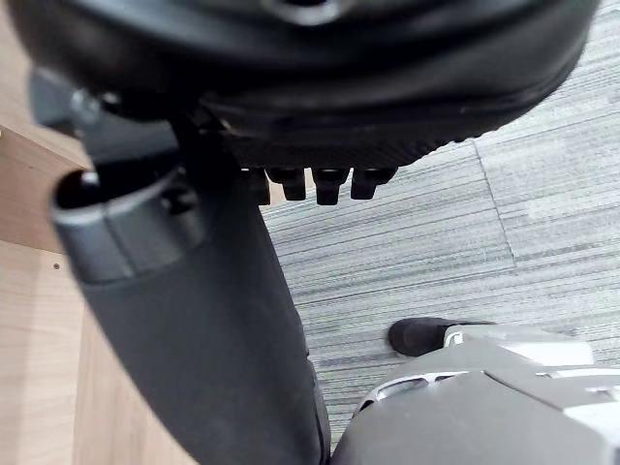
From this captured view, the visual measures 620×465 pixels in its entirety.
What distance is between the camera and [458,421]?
0.302 ft

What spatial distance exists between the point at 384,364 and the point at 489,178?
0.408m

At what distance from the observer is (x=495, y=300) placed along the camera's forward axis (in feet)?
1.674

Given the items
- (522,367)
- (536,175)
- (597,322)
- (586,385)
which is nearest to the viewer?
(586,385)

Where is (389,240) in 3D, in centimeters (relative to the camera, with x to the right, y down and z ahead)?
(15.2, 1.0, 59.7)

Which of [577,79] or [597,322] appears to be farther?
[577,79]

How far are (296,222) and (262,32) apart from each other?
635mm

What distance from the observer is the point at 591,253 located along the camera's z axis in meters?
0.483

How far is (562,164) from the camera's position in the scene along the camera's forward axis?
53.0 centimetres

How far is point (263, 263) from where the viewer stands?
0.070 m

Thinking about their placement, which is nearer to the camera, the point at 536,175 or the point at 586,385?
the point at 586,385

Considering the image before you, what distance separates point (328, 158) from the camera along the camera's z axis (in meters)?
0.075

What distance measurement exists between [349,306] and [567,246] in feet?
1.291

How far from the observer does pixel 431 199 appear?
1.937ft

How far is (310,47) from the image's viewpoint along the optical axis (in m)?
0.043

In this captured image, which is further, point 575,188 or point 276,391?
point 575,188

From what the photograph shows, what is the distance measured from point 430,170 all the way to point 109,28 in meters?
0.637

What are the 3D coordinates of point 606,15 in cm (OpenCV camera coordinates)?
(60.1, -45.2, 57.0)

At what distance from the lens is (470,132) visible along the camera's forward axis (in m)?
0.061

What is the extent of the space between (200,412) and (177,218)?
0.044 m

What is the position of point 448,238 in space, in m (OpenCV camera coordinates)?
(0.255, 0.006, 0.561)

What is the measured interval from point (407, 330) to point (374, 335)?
6.7 centimetres

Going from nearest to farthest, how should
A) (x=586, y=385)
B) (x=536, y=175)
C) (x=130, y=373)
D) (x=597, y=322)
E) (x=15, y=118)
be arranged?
1. (x=130, y=373)
2. (x=586, y=385)
3. (x=15, y=118)
4. (x=597, y=322)
5. (x=536, y=175)
